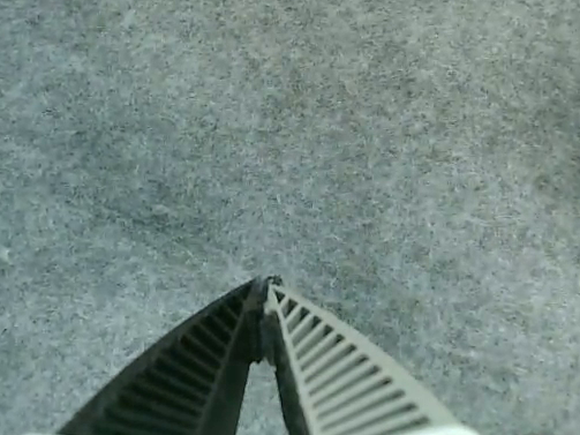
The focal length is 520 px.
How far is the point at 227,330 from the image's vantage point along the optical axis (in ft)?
0.37

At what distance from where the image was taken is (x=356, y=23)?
0.764 ft

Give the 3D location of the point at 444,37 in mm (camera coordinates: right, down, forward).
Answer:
(69, -80, 234)

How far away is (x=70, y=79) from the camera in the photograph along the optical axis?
0.710ft

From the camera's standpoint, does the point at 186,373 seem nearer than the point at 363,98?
Yes

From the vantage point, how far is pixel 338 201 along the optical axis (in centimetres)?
20.8

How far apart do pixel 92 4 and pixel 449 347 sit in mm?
206

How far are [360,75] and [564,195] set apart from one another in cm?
9.8

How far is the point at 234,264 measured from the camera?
0.20m

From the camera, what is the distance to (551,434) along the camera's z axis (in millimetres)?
189

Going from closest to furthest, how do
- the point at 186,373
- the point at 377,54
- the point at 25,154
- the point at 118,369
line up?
the point at 186,373, the point at 118,369, the point at 25,154, the point at 377,54

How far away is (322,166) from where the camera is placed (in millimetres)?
212

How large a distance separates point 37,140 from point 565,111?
0.22 m

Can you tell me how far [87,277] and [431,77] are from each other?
164 millimetres

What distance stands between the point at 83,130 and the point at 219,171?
0.190 feet

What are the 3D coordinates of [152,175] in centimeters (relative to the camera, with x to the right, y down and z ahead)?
(-5.5, -1.7, 20.7)

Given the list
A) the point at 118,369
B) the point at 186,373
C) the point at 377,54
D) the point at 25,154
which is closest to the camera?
the point at 186,373

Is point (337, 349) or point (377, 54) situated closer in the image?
point (337, 349)

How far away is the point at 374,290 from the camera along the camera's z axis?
0.20m

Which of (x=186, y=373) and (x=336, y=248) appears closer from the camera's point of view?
(x=186, y=373)

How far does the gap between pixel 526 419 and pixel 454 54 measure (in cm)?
15.1

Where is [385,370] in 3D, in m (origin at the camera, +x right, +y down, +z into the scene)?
(0.017, 0.028, 0.095)

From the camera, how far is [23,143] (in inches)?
8.16
